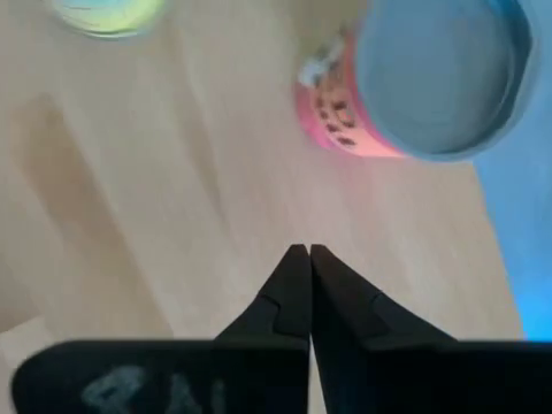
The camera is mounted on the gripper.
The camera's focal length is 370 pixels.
Operator: what depth is the spot at pixel (465, 124) at
Robot: 13.1 cm
Operator: Tell me if the spot at pixel (253, 93) is beyond 8 cm from the camera. Answer yes or no.
Robot: yes
Operator: At what distance from the camera does the spot at pixel (10, 110) appear?
Robot: 30.0 cm
Operator: Tell me the distance between the spot at pixel (481, 123) and the spot at pixel (10, 110).
Robot: 34.0 cm
Operator: Distance of the spot at pixel (481, 123) from the lens?
Robot: 13.1 cm
Operator: I want to know how far the spot at pixel (50, 281) is from the camera.
Robot: 32.4 cm
